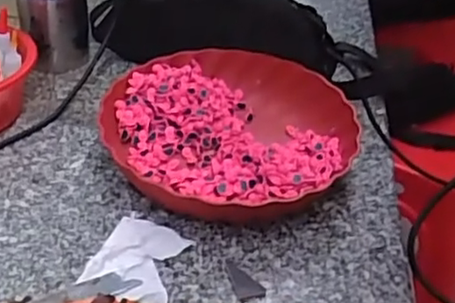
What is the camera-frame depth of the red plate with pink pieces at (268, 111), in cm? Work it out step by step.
Opposite edges: (99, 132), (361, 132)
True span across the line of sight ≈ 25.8 cm
Span in the image = 361 - 99 = 262 px
Focal length ≈ 650 px
Depth = focal length * true span / span in the image = 650 * 25.8 / 262 = 64.0 cm
